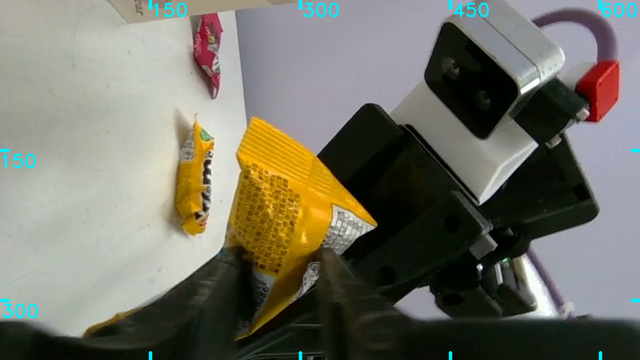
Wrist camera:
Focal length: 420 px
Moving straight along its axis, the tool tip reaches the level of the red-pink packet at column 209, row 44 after 397 mm.
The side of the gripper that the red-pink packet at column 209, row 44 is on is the left.
